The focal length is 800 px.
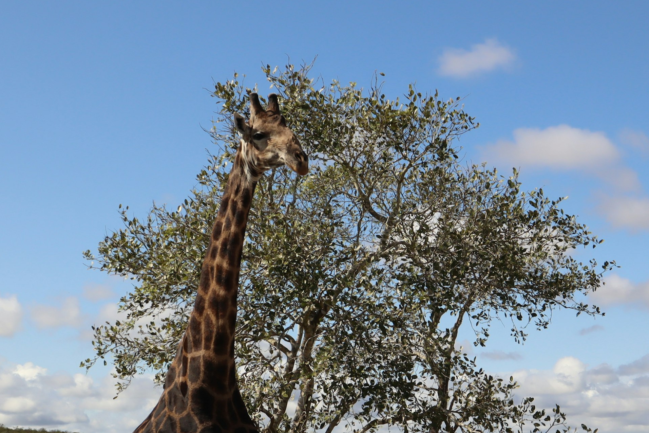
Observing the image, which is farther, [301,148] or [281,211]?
[281,211]

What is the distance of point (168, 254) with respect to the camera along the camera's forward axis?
34.3ft

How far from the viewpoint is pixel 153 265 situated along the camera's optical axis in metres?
11.0

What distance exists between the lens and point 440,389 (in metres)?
10.7

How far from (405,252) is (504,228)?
1490 millimetres

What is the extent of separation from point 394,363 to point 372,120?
3.33 meters

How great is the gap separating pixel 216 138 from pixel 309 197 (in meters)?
1.66

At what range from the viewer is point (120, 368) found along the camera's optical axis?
11563 mm

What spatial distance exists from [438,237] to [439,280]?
614 millimetres

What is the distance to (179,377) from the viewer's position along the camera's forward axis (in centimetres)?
655

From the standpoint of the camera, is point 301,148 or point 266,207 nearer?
point 301,148

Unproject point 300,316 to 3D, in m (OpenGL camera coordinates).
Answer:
(-0.31, -1.30, -10.40)

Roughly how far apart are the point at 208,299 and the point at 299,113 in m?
4.99

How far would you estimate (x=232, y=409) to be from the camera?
6.30 meters

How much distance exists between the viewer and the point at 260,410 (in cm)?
1020

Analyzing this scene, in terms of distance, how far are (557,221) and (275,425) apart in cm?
518

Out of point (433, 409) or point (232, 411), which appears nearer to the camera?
point (232, 411)

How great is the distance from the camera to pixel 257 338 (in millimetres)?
10459

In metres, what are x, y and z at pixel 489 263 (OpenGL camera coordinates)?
(2.33, -0.65, -11.08)

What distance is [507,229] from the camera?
11325 mm

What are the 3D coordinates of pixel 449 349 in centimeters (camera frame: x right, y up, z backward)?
(170, -180, -1068)
